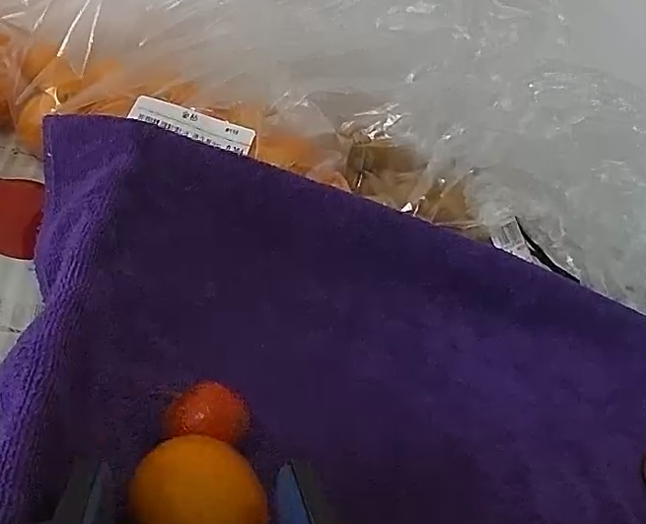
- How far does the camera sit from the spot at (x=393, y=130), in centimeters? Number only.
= 32.8
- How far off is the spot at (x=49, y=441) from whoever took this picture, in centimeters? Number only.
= 11.3
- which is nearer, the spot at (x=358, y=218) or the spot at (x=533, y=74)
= spot at (x=358, y=218)
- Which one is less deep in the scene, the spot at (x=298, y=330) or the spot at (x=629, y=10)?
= spot at (x=298, y=330)
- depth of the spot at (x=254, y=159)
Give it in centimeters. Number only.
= 24.1
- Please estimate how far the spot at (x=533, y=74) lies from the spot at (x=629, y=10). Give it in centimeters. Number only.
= 13.7
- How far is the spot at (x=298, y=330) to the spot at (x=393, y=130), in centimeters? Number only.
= 15.3
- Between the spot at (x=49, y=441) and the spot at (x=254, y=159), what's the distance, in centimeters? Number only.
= 15.3
